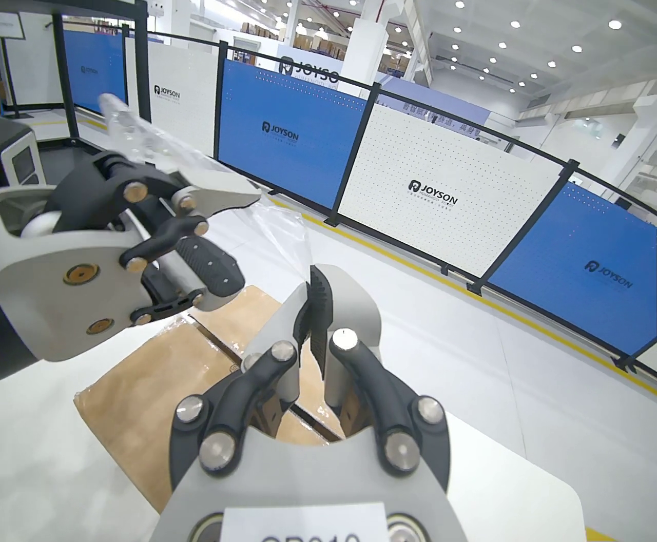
For this image, determine the depth of the surface at (x=384, y=248). Tell me briefly.
Roughly 2.32 m from the viewpoint.

For this image, is the surface at (x=581, y=299) less than 0.8 m away from the camera?
Nope

For this image, determine the depth of the surface at (x=431, y=249). Tell me briefly.
It's 2.28 m away.

